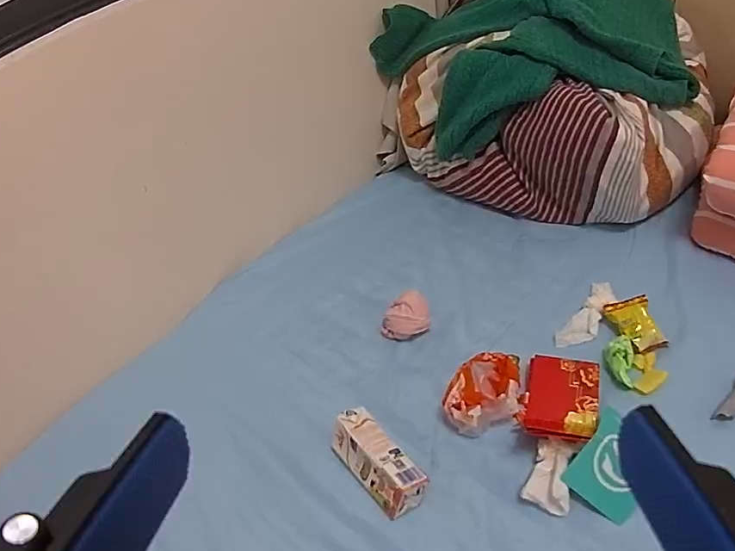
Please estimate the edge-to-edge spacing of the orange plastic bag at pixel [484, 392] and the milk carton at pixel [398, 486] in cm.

6.7

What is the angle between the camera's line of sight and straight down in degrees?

51

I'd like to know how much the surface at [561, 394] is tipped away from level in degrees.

14

